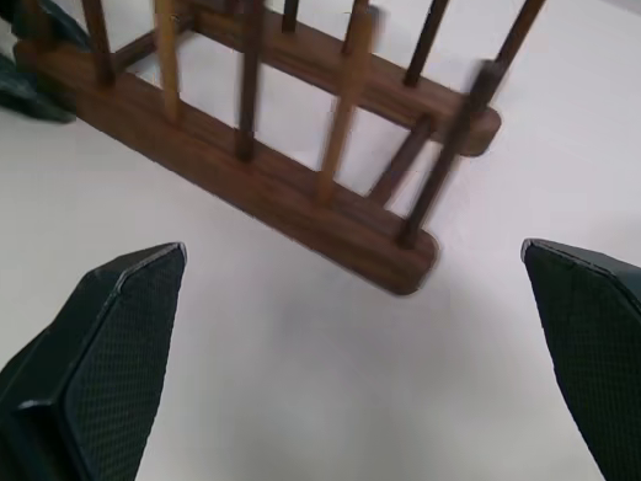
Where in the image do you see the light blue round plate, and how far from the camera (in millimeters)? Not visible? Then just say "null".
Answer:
null
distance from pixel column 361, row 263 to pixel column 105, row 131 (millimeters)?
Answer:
134 mm
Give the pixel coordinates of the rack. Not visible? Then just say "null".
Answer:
column 288, row 188
